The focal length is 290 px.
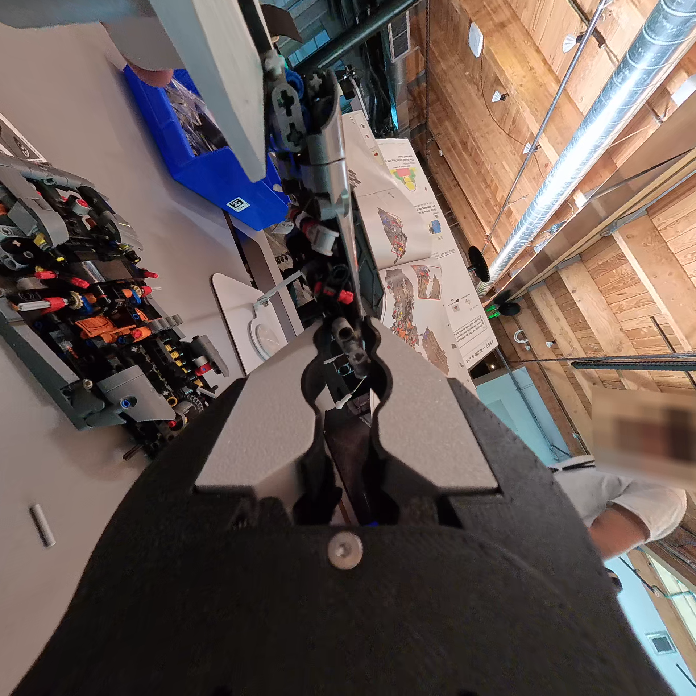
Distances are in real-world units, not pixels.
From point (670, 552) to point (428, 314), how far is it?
6.62 metres

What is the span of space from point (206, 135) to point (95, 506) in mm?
565

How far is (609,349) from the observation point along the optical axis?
3.88m

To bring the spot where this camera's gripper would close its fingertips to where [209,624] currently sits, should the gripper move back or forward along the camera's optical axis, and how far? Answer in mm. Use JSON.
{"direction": "back", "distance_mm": 111}

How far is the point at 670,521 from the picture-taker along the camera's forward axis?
78.1 centimetres

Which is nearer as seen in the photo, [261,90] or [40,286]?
[261,90]

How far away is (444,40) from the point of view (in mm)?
4559

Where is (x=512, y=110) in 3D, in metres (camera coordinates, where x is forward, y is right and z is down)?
(3.880, 2.189, -3.162)

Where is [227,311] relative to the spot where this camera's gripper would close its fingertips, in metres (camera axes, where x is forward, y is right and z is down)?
(0.266, -0.174, -0.037)

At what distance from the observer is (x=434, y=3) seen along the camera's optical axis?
14.159 ft

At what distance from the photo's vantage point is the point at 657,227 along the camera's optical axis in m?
2.77

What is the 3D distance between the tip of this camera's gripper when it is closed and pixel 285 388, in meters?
0.07

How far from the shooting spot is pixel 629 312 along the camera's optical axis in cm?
359.3

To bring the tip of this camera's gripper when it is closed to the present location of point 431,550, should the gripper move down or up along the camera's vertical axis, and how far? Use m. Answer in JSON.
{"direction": "down", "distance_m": 0.049}

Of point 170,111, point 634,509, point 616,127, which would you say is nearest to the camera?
point 170,111

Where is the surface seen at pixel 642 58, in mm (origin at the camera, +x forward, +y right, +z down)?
(1516, 1531, -1503)

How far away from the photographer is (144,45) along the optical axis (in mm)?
116

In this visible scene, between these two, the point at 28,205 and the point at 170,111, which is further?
the point at 170,111

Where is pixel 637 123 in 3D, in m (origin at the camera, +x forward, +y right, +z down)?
(2.399, 2.381, -1.848)

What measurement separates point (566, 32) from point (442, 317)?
13.569ft

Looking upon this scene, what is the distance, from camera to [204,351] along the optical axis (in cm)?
27.8

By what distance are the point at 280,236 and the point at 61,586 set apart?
134.2 centimetres

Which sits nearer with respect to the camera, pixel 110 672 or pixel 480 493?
pixel 110 672

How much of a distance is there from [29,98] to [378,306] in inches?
15.38

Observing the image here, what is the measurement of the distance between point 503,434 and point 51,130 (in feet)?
1.47

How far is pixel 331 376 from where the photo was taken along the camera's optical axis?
980 millimetres

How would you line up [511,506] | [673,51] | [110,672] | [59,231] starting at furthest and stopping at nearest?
[673,51] → [59,231] → [511,506] → [110,672]
